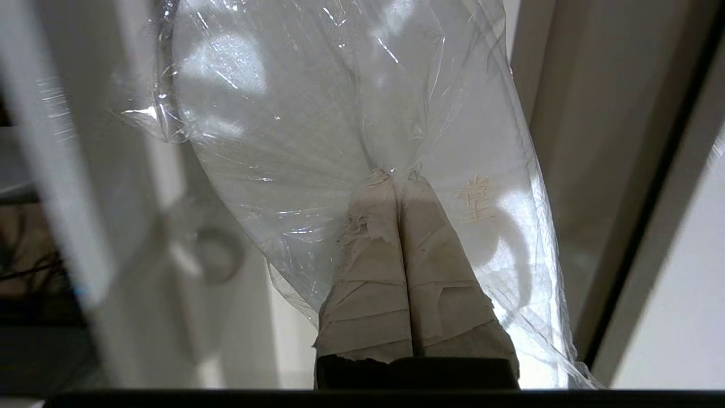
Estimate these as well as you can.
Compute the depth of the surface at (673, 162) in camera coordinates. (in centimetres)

approx. 19.5 cm

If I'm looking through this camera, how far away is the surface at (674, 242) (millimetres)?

approx. 187 mm

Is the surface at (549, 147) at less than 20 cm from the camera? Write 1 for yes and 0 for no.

0

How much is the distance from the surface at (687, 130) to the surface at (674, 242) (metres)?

approx. 0.058 m

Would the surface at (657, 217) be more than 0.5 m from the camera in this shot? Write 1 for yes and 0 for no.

0

